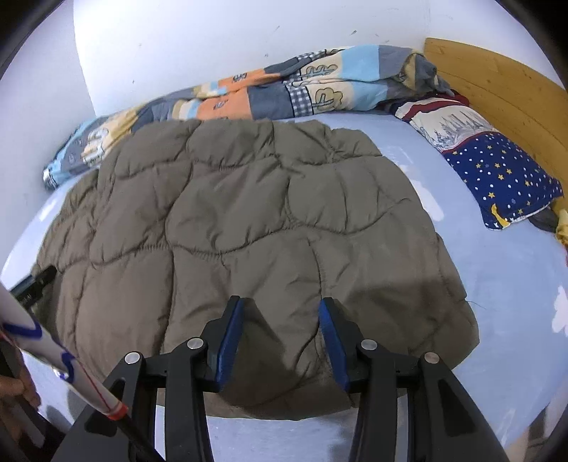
What's the camera's distance to the surface at (x=334, y=225)?
15.4 cm, roughly.
Is it the surface at (x=220, y=322) or the surface at (x=176, y=121) that's closer to the camera?
Looks like the surface at (x=220, y=322).
Quick one: depth of the surface at (x=111, y=220)?
I'd estimate 14.6 cm.
What's the depth to the surface at (x=272, y=383)?
Looks like 10.0 cm.
Give the 3D distance separating the surface at (x=334, y=225) and the surface at (x=195, y=269).
I get 9.9 cm.
what is distance of the surface at (x=418, y=289) to the camera
Estimated at 11.8 cm.
